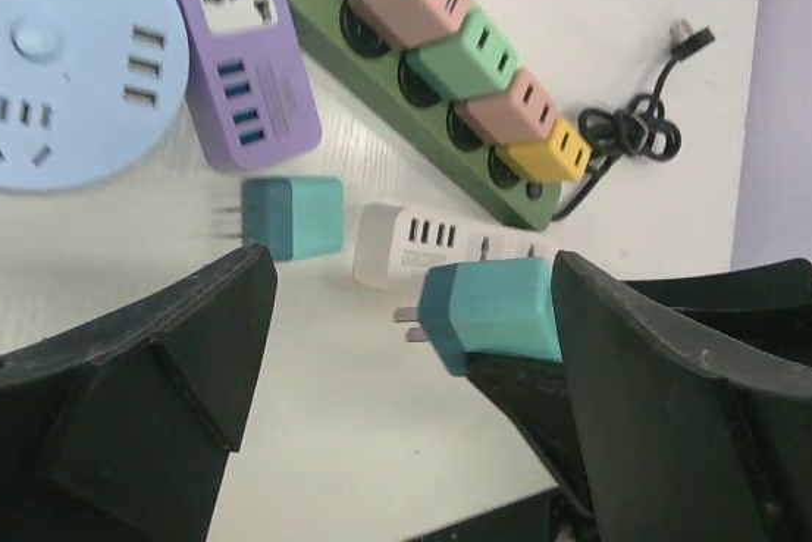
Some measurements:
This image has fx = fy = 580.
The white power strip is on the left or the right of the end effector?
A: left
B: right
A
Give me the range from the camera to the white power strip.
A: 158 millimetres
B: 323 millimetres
B
